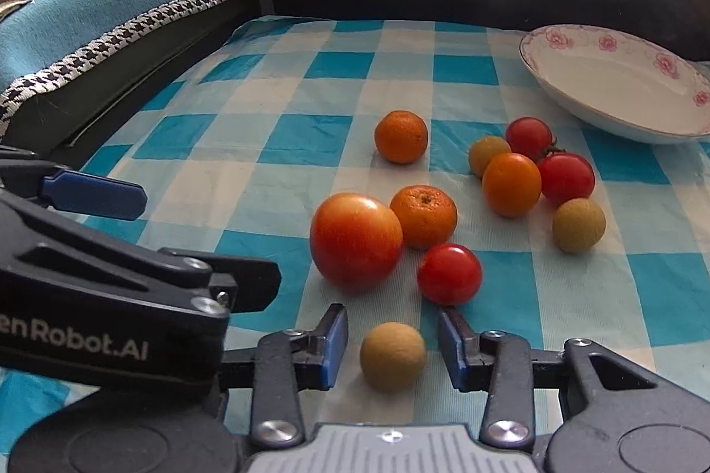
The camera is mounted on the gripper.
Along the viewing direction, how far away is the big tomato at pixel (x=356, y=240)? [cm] 15.2 centimeters from the camera.
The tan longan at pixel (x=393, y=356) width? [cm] Close to 2.3 centimeters.
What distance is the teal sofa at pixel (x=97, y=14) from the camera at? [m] The camera is 0.270 meters from the teal sofa at pixel (x=97, y=14).
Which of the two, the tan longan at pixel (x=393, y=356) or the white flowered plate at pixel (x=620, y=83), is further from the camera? Farther: the white flowered plate
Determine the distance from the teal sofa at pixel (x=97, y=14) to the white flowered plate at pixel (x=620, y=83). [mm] It's about 498 millimeters.
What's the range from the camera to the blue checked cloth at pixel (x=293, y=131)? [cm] Somewhere near 25.6 centimeters.
